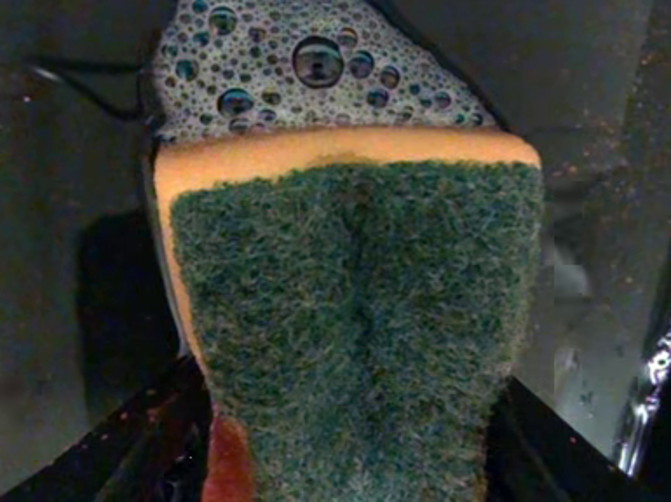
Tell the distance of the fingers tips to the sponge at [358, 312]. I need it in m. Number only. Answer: 0.024
